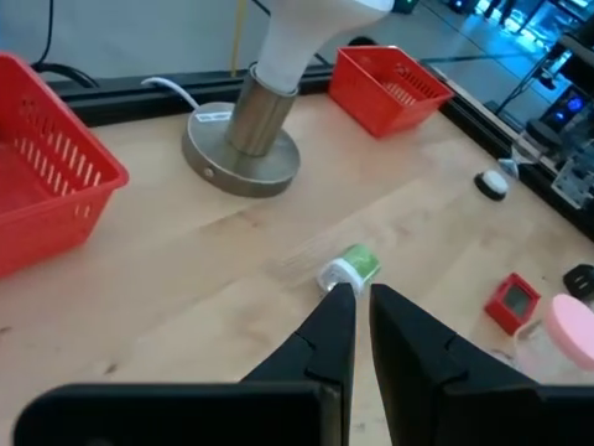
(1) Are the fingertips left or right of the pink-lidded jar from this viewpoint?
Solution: left
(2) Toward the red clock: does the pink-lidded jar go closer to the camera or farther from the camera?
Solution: farther
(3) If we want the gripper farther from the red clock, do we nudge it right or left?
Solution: left
